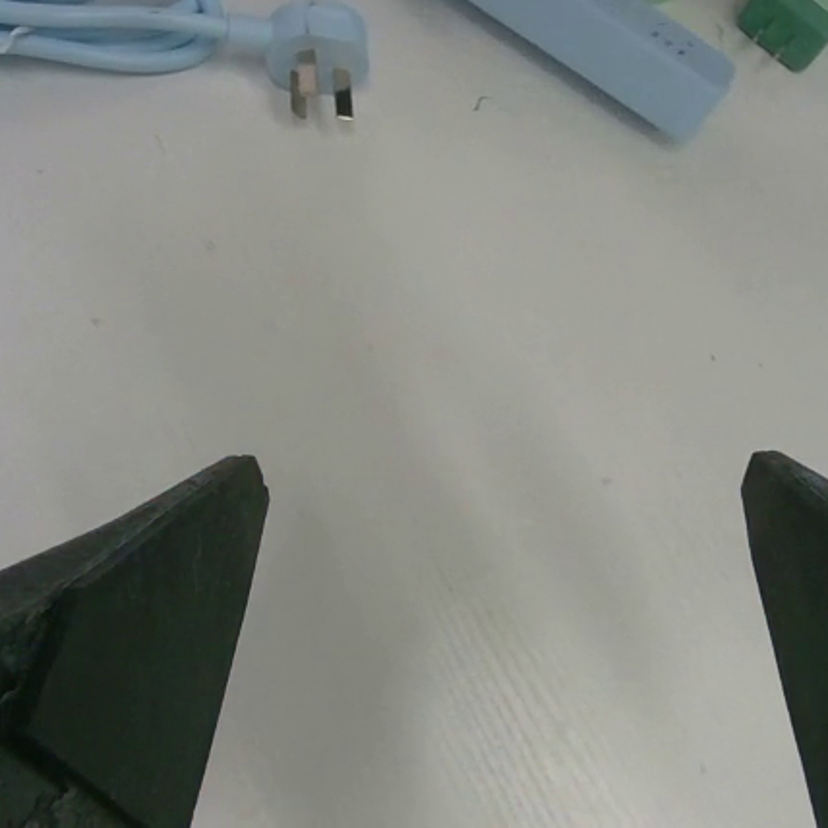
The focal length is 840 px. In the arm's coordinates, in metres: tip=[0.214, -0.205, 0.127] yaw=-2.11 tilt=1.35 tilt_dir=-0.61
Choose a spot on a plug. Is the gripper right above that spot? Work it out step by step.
Plug: at (316, 55)
Going straight down, the gripper lands at: (395, 594)
Gap right in the picture: about -0.042 m
Gap up in the picture: about 0.179 m
Picture right, in the arm's axes = (cos(yaw), sin(yaw)) = (cos(-2.11), sin(-2.11)) = (-0.513, -0.858)
Picture up, in the arm's axes = (-sin(yaw), cos(yaw)) = (0.858, -0.513)
Move = gap right * picture right + gap up * picture up = -0.042 * (-0.513, -0.858) + 0.179 * (0.858, -0.513) = (0.175, -0.056) m
Target = tip + move = (0.214, -0.205) + (0.175, -0.056) = (0.389, -0.261) m
Distance to move = sqrt(0.175^2 + (-0.056)^2) = 0.184 m
Lined up (within 0.02 m)? 0.184 >= 0.02, so no
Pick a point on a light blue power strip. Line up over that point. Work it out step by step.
Light blue power strip: at (594, 6)
Going straight down, the gripper lands at: (395, 594)
Gap right in the picture: about 0.061 m
Gap up in the picture: about 0.224 m
Picture right, in the arm's axes = (cos(yaw), sin(yaw)) = (cos(-2.11), sin(-2.11)) = (-0.513, -0.858)
Picture up, in the arm's axes = (-sin(yaw), cos(yaw)) = (0.858, -0.513)
Move = gap right * picture right + gap up * picture up = 0.061 * (-0.513, -0.858) + 0.224 * (0.858, -0.513) = (0.161, -0.167) m
Target = tip + move = (0.214, -0.205) + (0.161, -0.167) = (0.375, -0.372) m
Distance to move = sqrt(0.161^2 + (-0.167)^2) = 0.232 m
Lined up to begin with (within 0.02 m)? 0.232 >= 0.02, so no
